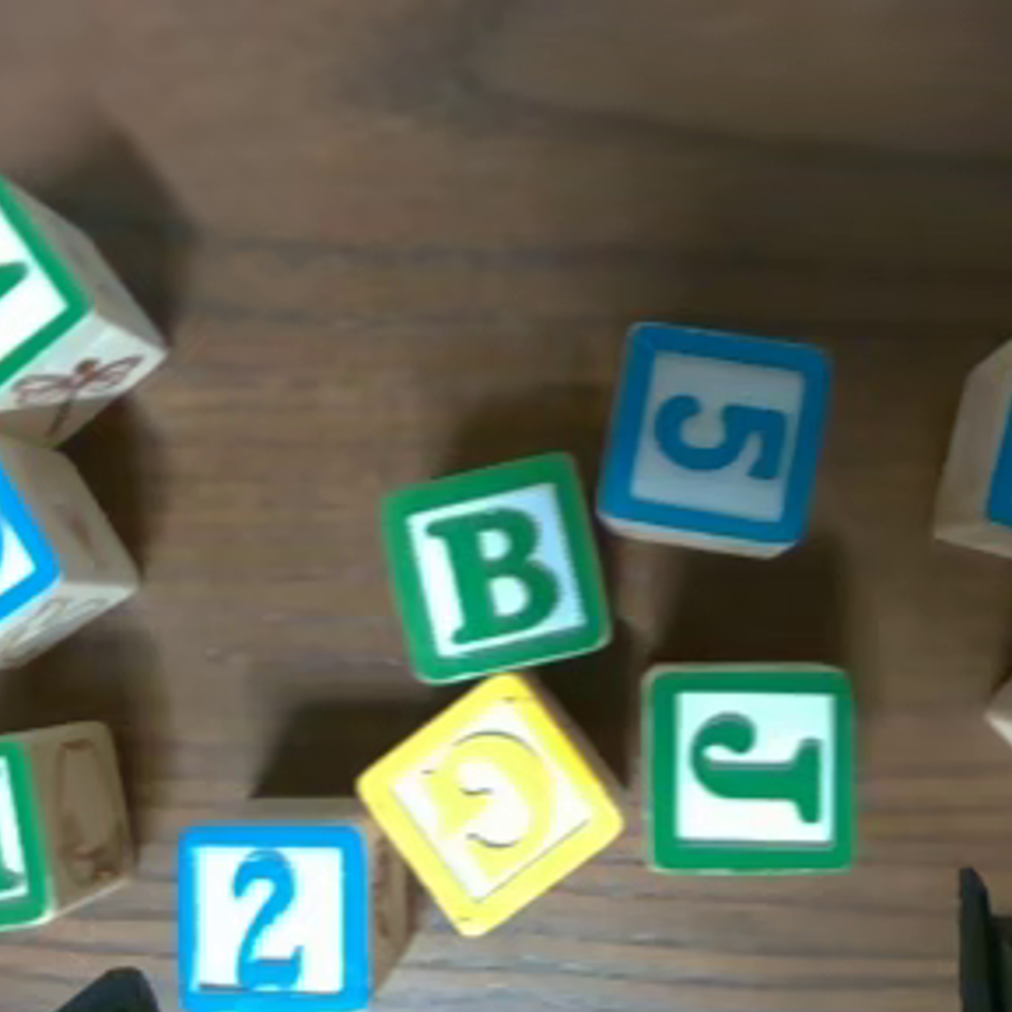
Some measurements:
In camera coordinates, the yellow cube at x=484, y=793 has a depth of 7 inches.
